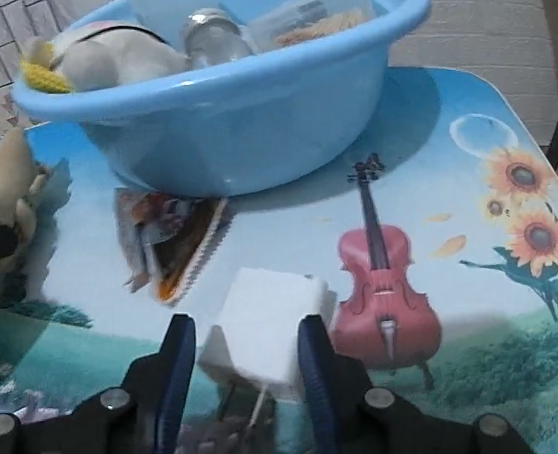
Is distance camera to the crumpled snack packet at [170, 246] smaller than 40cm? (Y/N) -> Y
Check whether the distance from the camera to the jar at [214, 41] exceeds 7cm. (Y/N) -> Y
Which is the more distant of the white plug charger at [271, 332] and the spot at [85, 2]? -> The spot at [85, 2]
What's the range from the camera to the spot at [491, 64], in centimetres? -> 70.1cm
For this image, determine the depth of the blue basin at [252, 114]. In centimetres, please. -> 15.4cm
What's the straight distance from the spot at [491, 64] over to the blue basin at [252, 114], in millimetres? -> 788mm
